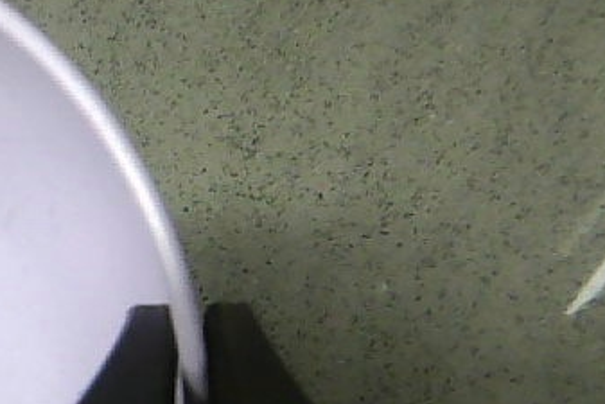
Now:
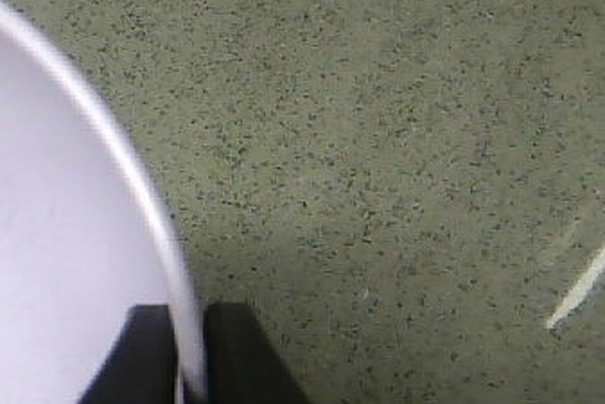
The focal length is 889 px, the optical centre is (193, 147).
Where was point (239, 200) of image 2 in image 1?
[253, 192]
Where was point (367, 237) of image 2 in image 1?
[384, 229]
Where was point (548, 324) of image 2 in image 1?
[571, 316]
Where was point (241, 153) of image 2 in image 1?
[255, 143]
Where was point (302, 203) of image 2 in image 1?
[318, 194]
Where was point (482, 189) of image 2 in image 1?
[502, 177]
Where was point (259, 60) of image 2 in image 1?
[272, 46]
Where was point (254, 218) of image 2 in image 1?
[268, 210]
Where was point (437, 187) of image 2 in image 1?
[456, 176]
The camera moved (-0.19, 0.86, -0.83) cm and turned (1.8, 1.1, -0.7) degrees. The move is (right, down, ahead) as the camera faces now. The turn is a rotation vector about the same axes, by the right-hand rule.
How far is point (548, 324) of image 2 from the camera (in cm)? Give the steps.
Match in image 1: (571, 316)
Lens distortion: small
Corrected for the turn = (571, 316) rotated by (-1.8, -1.1, 0.7) degrees = (551, 348)
Shift in y = 348 − 324 = 24 px
Pixels from centre = 348 − 147 = 201 px
Depth = (focal length × move down − pixels from centre × move ahead) ÷ shift = (889 × 0.86 − 201 × (-0.83)) ÷ 24 = (764.54 − (-166.83)) ÷ 24 = 931.37 ÷ 24 = 38.8 cm
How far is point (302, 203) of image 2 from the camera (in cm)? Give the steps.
Match in image 1: (318, 194)
Lens distortion: small
Corrected for the turn = (318, 194) rotated by (-1.8, -1.1, 0.7) degrees = (300, 223)
Shift in y = 223 − 203 = 20 px
Pixels from centre = 223 − 147 = 76 px
Depth = (focal length × move down − pixels from centre × move ahead) ÷ shift = (889 × 0.86 − 76 × (-0.83)) ÷ 20 = (764.54 − (-63.08)) ÷ 20 = 827.62 ÷ 20 = 41.4 cm
